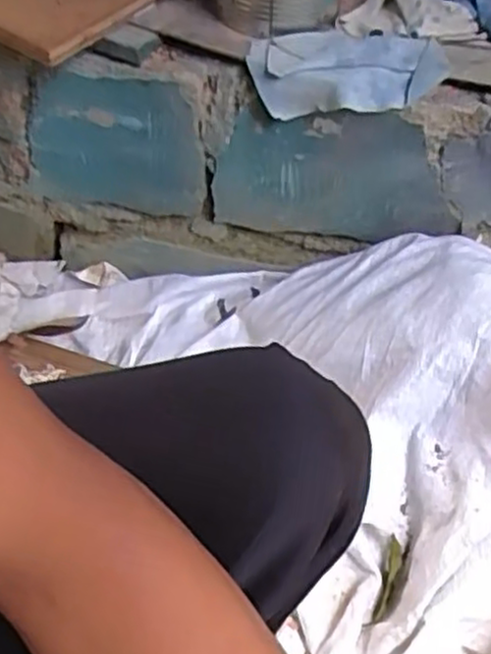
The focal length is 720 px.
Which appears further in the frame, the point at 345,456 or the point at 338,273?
the point at 338,273

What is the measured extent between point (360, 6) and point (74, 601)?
75.2 cm

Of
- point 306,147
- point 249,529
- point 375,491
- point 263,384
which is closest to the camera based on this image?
point 249,529

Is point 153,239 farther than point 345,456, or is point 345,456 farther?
point 153,239

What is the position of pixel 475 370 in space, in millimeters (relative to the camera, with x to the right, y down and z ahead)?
(237, 45, 725)

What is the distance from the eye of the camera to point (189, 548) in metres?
0.32

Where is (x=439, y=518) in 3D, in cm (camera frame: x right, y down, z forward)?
(19.5, 19.3, 71.0)

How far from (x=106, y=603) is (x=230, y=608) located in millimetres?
54

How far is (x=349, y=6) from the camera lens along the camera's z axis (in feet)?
2.86

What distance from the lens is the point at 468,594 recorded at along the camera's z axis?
683 millimetres

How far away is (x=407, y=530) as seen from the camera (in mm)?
751

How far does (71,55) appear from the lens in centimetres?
80.4

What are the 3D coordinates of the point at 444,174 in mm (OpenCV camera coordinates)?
(228, -175, 815)

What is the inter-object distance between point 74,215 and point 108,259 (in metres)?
0.07

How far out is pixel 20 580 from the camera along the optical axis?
0.931 ft

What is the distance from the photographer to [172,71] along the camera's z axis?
802 mm

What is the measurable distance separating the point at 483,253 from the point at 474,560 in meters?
0.33

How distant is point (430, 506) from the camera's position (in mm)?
721

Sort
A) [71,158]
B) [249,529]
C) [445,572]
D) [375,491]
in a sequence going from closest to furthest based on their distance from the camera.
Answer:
[249,529] < [445,572] < [375,491] < [71,158]

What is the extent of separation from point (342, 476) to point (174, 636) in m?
0.11

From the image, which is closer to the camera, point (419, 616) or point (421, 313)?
point (419, 616)

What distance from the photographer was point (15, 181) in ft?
3.21

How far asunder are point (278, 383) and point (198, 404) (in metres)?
0.04
